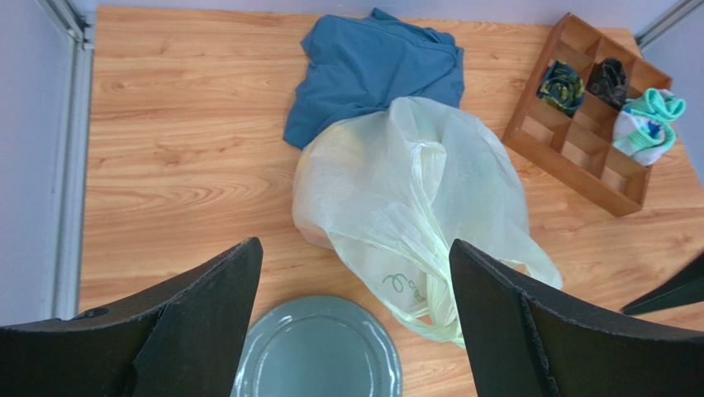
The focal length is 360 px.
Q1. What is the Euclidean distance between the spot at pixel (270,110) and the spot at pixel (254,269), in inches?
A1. 18.7

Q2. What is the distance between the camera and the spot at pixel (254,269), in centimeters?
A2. 14.0

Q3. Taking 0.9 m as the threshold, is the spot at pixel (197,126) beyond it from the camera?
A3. No.

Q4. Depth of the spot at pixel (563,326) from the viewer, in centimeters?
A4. 6.8

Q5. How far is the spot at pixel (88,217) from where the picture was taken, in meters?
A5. 0.464

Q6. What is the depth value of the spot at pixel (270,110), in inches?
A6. 22.5

